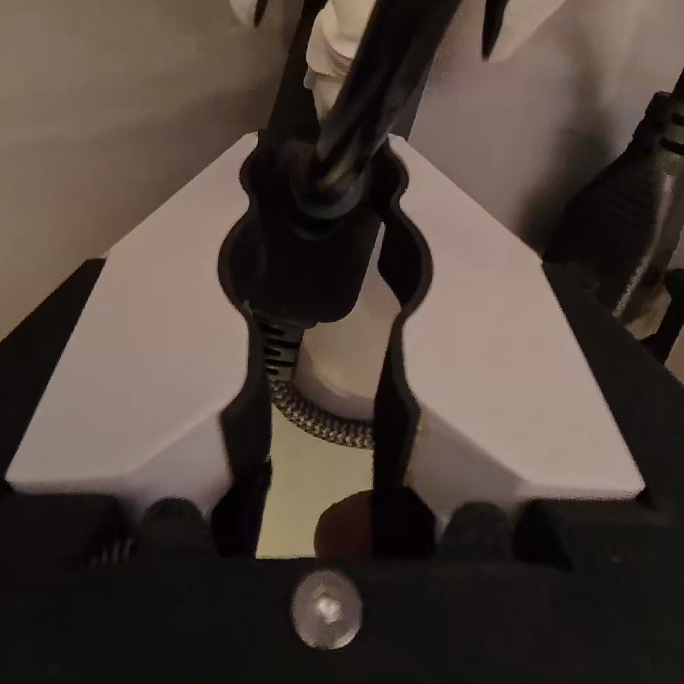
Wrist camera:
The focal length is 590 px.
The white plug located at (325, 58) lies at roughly 4.0 in from the camera.
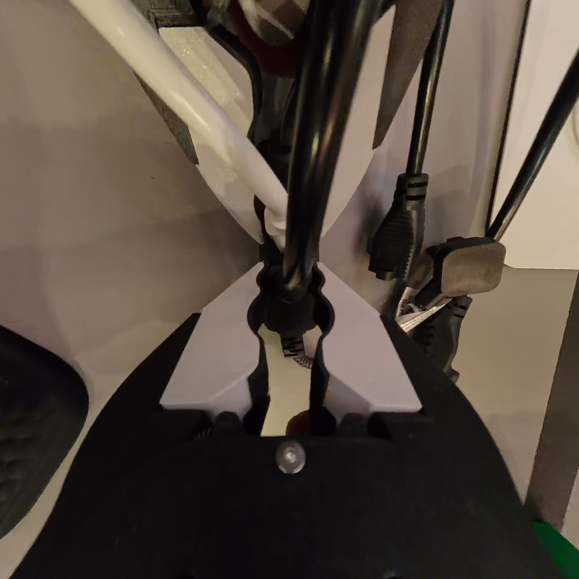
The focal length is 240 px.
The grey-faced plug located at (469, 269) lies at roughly 5.9 in from the camera.
